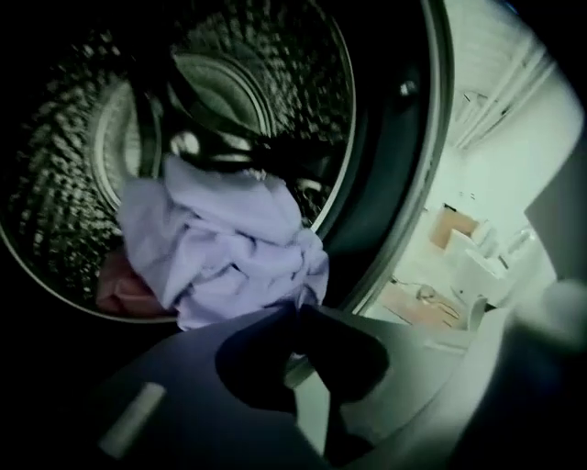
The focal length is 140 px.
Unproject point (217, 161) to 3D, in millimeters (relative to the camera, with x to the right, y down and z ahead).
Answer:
(-219, -219, 337)

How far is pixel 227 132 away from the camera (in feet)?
1.012

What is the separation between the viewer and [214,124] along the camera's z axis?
27.6cm

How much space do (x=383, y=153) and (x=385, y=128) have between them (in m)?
0.026

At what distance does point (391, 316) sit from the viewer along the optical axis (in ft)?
1.342

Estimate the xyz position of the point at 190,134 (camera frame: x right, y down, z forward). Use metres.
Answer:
(-0.274, -0.272, 0.262)

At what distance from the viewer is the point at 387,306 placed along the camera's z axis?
1.479 feet

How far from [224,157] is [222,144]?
0.037 meters

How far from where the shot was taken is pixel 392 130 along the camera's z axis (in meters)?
0.096

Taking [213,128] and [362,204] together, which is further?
[213,128]

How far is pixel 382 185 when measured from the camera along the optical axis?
0.118 meters

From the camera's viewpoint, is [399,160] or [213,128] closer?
[399,160]

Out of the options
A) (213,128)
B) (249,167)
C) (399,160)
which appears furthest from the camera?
(249,167)

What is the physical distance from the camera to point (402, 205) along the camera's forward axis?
0.350ft

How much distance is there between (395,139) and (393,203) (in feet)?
0.203

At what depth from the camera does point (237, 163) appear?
0.368 meters

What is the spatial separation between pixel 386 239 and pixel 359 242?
2.7 centimetres
